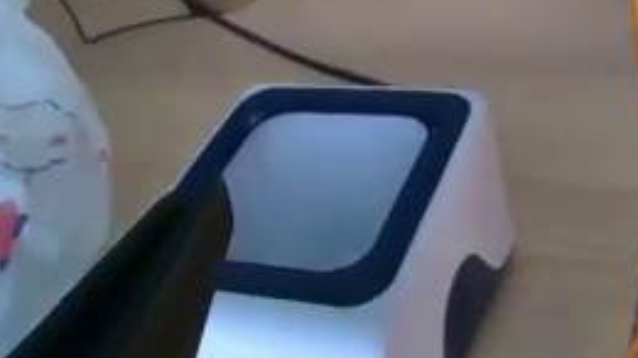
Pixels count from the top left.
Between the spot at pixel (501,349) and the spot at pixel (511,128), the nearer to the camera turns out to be the spot at pixel (501,349).
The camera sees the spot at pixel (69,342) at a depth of 9.2 cm.
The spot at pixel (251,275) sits 21.8 cm from the camera.
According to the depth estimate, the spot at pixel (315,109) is 26.7 cm from the camera.
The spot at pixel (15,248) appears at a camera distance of 30.1 cm.
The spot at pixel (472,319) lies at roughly 24.3 cm from the camera.
